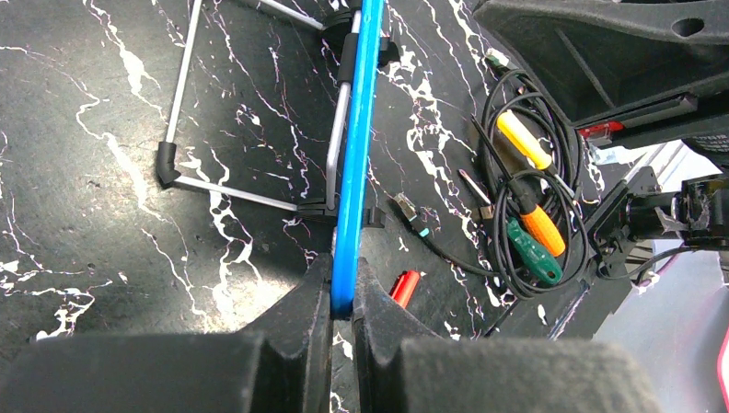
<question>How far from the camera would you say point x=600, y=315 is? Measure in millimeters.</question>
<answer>517 mm</answer>
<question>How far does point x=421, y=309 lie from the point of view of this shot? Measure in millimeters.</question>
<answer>361 mm</answer>
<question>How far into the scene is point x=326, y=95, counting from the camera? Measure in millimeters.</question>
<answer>330 mm</answer>
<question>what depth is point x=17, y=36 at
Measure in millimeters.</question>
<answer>221 mm</answer>
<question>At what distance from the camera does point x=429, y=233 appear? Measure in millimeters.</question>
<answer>374 mm</answer>
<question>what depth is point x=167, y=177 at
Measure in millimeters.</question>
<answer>252 mm</answer>
